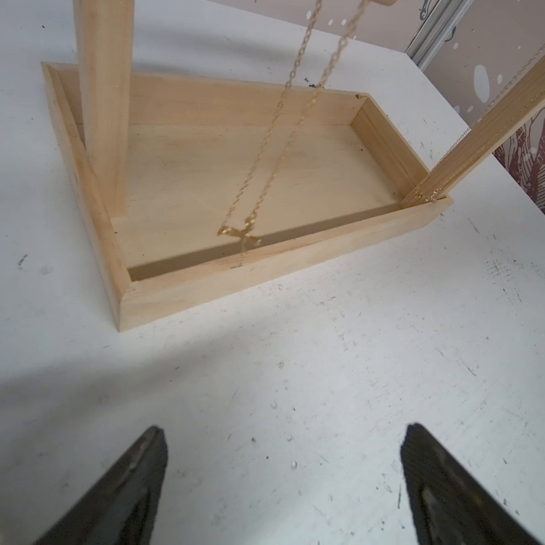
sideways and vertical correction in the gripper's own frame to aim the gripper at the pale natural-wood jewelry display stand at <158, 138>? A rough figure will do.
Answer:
Left 0.09 m, up 0.06 m.
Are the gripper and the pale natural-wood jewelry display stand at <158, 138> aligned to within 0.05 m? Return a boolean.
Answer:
False
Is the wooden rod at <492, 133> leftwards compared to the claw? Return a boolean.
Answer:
False
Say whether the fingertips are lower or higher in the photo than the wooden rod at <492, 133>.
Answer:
Lower.
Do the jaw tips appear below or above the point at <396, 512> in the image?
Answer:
Above.
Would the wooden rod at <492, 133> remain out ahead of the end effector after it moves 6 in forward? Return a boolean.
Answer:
True
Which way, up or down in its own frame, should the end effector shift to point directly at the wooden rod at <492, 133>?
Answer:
Up.
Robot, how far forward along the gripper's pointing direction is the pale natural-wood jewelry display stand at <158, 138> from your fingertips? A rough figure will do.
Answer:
0.18 m.
